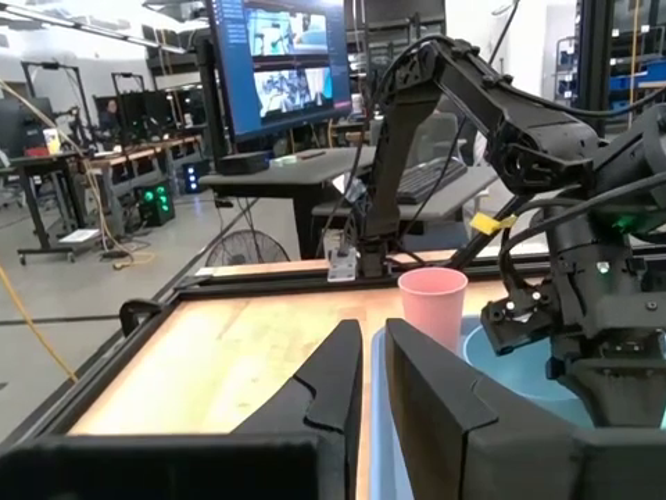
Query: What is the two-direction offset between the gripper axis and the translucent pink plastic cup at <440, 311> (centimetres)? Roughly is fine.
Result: 12 centimetres right / 19 centimetres down.
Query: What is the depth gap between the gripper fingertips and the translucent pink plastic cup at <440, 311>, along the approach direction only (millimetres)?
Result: 380 millimetres.
